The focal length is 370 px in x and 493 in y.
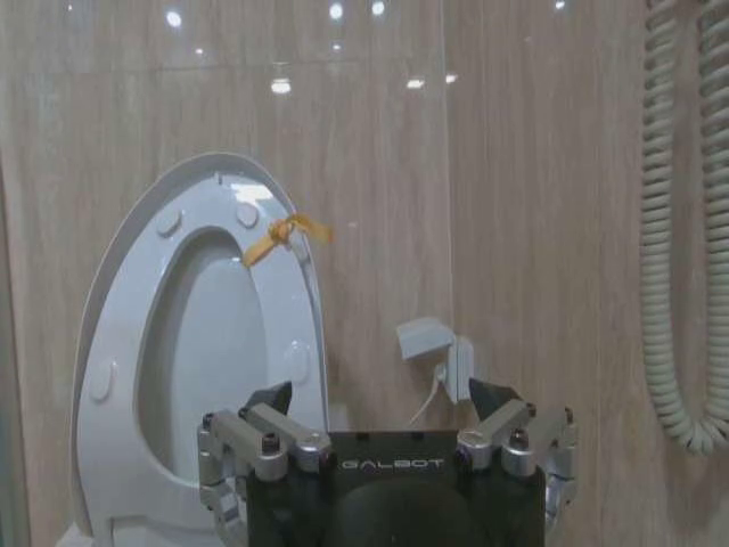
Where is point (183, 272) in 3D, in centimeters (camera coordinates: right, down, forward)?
(-31.6, -0.7, 62.7)

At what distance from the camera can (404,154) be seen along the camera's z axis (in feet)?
3.01

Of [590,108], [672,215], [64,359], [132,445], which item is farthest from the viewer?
[64,359]

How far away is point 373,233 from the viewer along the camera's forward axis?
0.92 m

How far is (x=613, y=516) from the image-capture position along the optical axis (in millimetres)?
367

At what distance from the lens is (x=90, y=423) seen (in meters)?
0.54

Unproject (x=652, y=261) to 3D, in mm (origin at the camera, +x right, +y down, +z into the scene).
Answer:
(243, -11, 313)

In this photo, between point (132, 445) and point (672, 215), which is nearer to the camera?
point (672, 215)

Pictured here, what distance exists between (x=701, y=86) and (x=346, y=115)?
74.5cm

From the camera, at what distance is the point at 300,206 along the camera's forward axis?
906mm

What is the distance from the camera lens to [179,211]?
620 millimetres

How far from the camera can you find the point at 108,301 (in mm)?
591

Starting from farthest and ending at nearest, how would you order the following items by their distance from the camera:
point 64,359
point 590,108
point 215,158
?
point 64,359 → point 215,158 → point 590,108

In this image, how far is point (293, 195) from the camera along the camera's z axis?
90.7cm

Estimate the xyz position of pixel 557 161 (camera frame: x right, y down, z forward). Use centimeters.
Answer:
(23.3, -10.8, 45.2)

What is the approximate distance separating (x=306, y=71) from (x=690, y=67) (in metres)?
0.78

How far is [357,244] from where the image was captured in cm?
92.0

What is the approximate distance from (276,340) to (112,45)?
743mm

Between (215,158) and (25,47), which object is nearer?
(215,158)

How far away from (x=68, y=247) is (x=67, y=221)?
4.7cm

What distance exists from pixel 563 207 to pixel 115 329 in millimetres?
663

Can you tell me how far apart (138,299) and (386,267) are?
537mm

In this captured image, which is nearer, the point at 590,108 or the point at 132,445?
the point at 590,108
